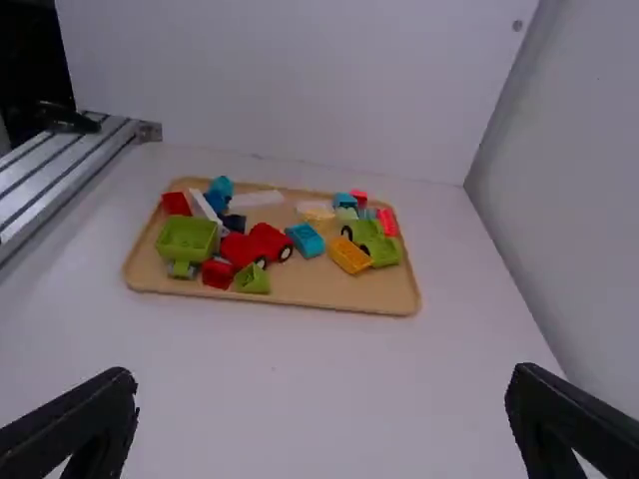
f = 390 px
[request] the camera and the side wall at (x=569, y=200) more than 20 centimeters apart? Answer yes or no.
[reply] Yes
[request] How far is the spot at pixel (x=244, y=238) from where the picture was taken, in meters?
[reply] 0.521 meters
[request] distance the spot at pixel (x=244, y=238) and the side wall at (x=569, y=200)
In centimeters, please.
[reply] 45.1 centimeters
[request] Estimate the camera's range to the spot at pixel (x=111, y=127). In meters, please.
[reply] 0.714 meters
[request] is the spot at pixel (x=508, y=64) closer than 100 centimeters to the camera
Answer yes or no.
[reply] Yes
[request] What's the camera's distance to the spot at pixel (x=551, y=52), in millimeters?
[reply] 625 millimeters
